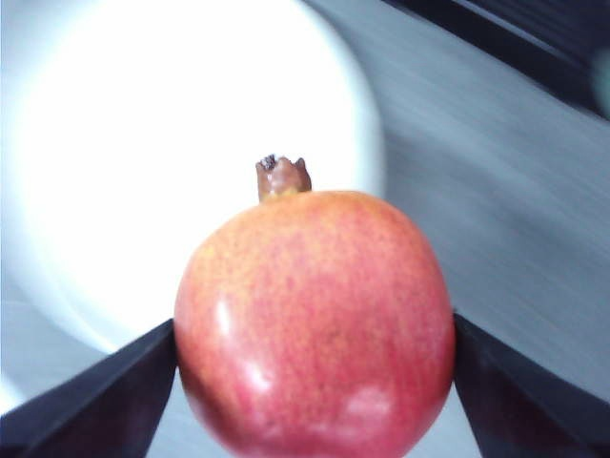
The depth of point 231,390 is 0.091 m.
The range from the camera to point 438,413 is 0.103 m.
The 3D distance between point 585,53 and point 55,324 comes to 0.305 m.
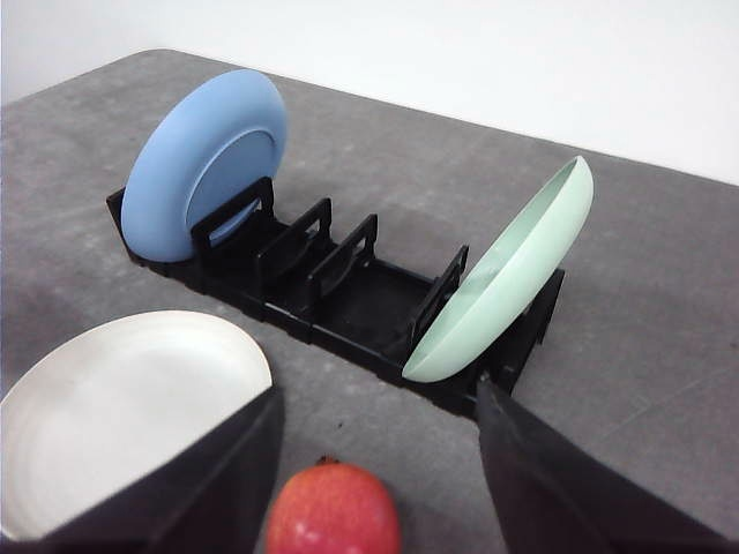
The depth of point 204,267 is 0.491 m.
The range from the camera to point 372,443 is 0.390 m.
The 3D distance between point 204,267 and point 417,74 comes to 0.463 m.
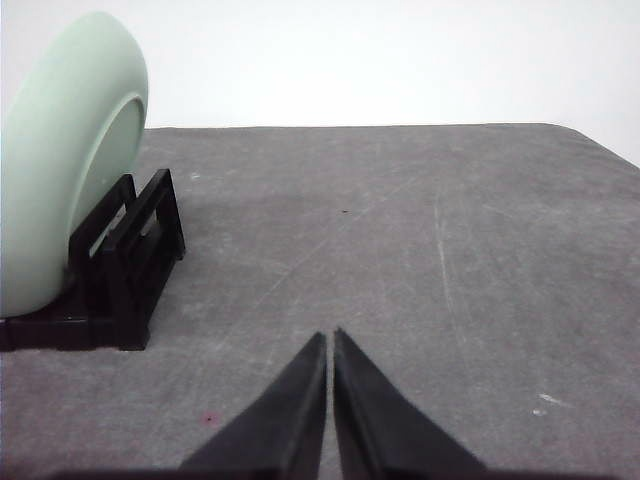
The depth of point 426,150 is 0.616 m.
The range from the camera to point 347,228 is 0.431 m.
The 3D distance between point 136,397 and point 281,376 comes to 0.202 m.
